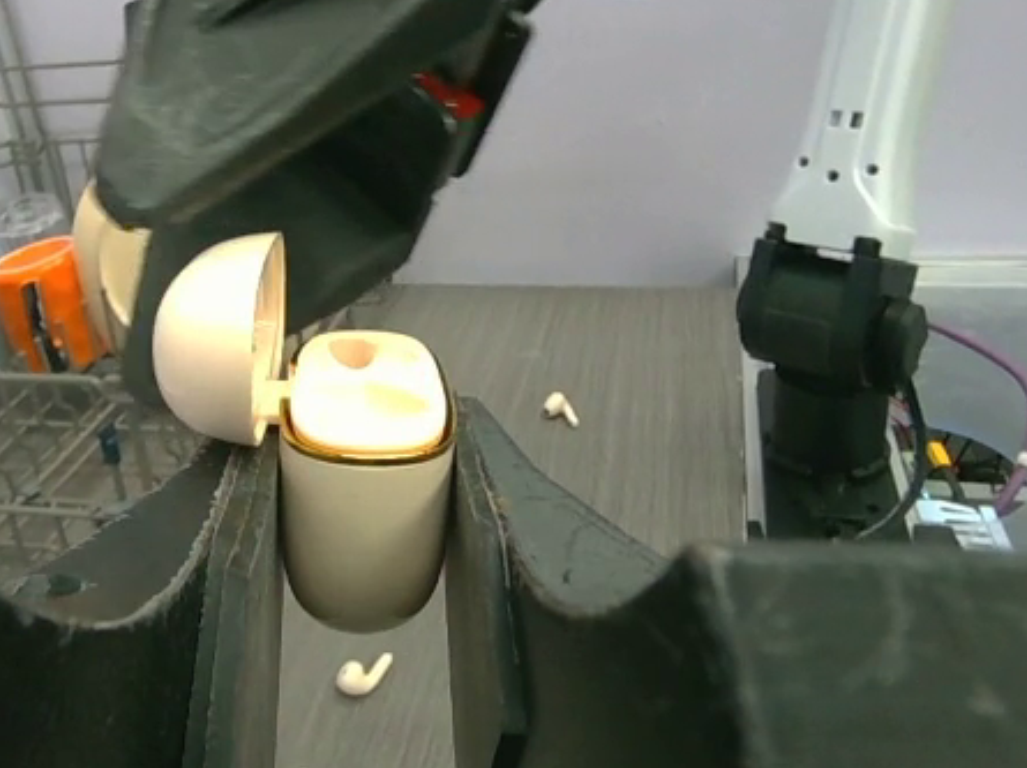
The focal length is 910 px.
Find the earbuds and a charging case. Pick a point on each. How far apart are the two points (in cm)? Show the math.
Earbuds: pixel (363, 681), depth ≈ 43.8 cm
Charging case: pixel (365, 483), depth ≈ 10.7 cm
Difference across the image ≈ 16.3 cm
Depth difference = 43.8 − 10.7 = 33.1 cm
Distance = √(difference across the image² + depth difference²) = √(16.3² + 33.1²) = 36.9 cm
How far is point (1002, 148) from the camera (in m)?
0.717
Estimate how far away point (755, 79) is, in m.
0.749
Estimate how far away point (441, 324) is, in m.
0.784
